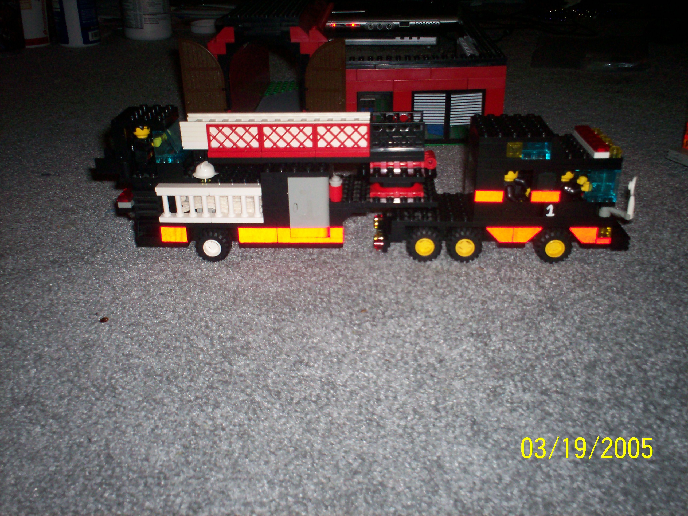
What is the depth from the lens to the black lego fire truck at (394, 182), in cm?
44.1
